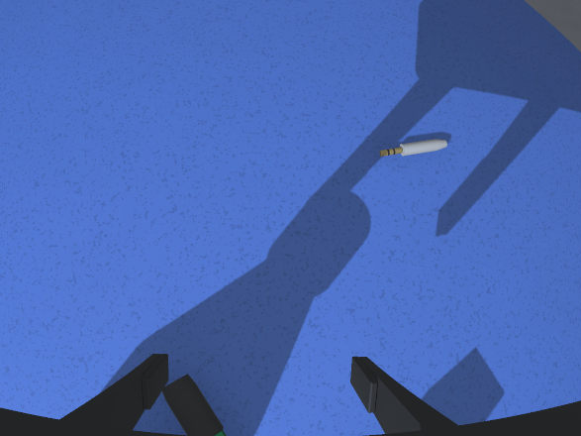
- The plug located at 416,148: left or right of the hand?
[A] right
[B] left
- A
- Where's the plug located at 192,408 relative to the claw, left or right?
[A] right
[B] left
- B
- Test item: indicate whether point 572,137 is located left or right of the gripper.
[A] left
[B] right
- B
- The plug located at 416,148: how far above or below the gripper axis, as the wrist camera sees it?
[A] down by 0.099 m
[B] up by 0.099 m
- B
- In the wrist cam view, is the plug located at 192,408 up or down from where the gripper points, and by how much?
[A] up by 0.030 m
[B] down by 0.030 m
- B
